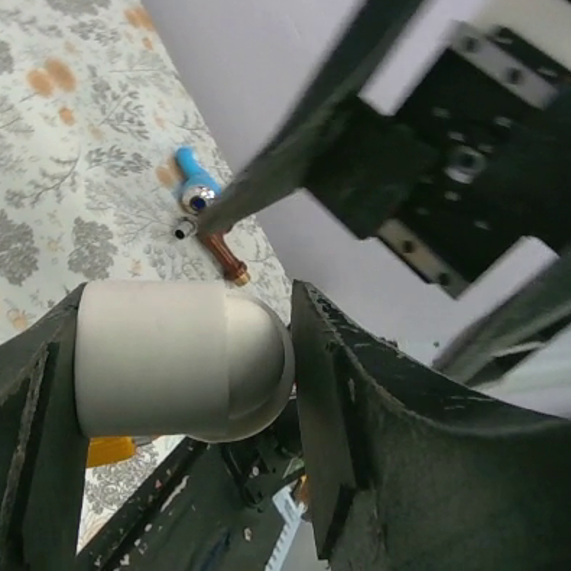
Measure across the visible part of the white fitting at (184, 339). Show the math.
Physical size ≈ 3.1 cm
Edge pixels: (183, 432), (186, 282)
Apparent size = √((186 - 183)² + (432 - 282)²) = 150 px
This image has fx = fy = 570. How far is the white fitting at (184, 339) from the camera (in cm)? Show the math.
Distance from the camera = focal length · physical size / apparent size = 570 · 3.1 / 150 = 11.8 cm
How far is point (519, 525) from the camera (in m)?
0.049
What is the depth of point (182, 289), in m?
0.120
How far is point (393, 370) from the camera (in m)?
0.089
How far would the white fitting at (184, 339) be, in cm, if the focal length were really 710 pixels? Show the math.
Distance from the camera = focal length · physical size / apparent size = 710 · 3.1 / 150 = 14.7 cm
